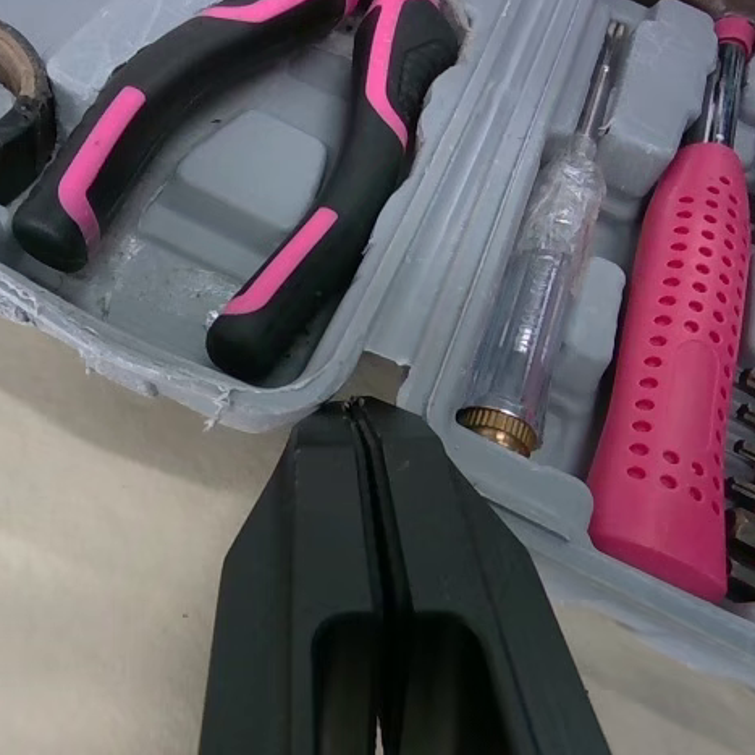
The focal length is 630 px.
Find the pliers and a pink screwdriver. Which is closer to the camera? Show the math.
Pliers: pixel (267, 18), depth ~ 11.6 cm
Pink screwdriver: pixel (655, 476), depth ~ 9.6 cm
Comparison: 9.6 < 11.6
Closer: pink screwdriver
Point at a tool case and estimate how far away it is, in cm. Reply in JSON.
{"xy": [220, 196], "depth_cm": 11.2}
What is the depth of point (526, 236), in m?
0.110
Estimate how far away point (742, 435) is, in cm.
11.3
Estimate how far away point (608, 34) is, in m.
0.138
